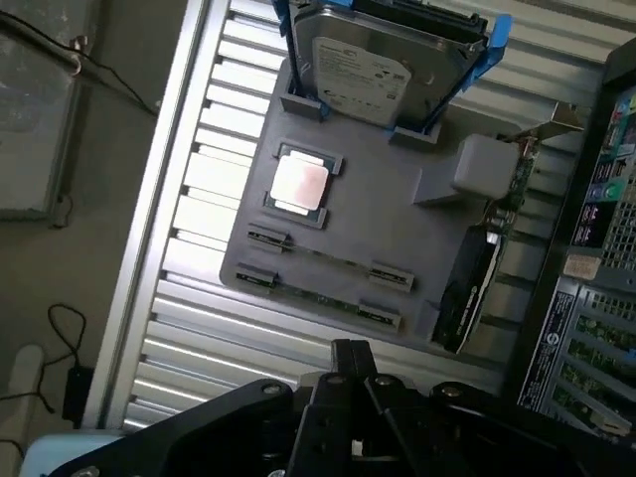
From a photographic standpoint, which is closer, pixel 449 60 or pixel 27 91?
pixel 449 60

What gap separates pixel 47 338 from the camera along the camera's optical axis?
1.25m

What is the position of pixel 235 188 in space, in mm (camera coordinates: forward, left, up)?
(349, 73, 49)

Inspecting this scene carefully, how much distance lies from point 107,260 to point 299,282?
43.14 inches

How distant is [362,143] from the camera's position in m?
0.34

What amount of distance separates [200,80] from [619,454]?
36.7 cm

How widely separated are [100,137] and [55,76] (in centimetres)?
19.9

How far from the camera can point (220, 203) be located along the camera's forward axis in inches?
13.89

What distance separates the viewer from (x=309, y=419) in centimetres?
8.6

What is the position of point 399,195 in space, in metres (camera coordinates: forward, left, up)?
(0.337, -0.071, 0.041)

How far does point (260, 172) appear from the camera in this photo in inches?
13.40

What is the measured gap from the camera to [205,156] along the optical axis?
1.146 ft

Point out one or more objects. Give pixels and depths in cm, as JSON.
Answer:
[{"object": "upright green expansion card", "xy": [487, 258], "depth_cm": 26.5}, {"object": "processor chip", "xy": [299, 183], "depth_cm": 32.5}, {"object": "grey holder", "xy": [397, 229], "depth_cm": 33.9}]

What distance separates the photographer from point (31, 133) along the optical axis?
1.08 m

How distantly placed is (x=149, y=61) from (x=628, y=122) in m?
1.24

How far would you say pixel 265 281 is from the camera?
32.3 cm

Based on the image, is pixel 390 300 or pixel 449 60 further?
pixel 390 300

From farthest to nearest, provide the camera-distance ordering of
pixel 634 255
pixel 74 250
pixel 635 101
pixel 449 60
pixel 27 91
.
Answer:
pixel 74 250
pixel 27 91
pixel 635 101
pixel 634 255
pixel 449 60
